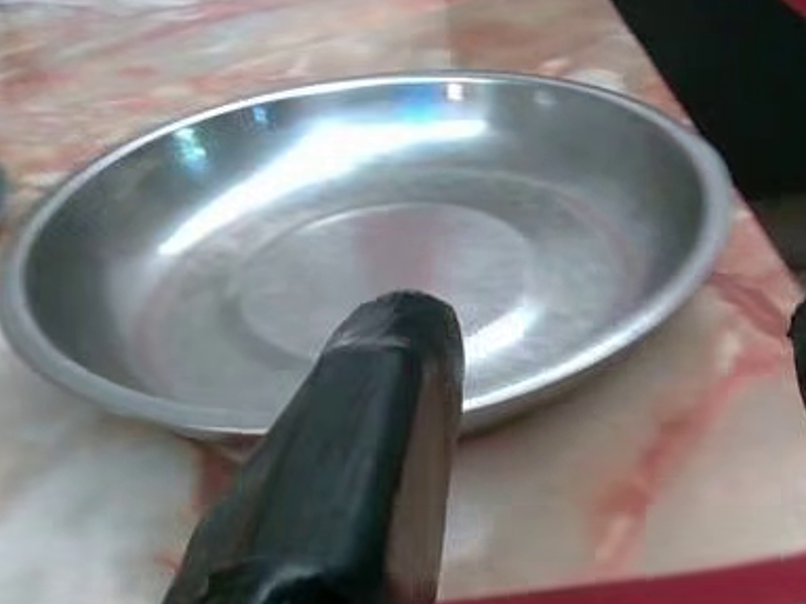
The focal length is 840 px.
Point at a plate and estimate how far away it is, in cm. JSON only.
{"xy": [365, 243], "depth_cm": 25.7}
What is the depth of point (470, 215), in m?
0.27
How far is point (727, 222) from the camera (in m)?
0.20
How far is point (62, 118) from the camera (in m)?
0.39
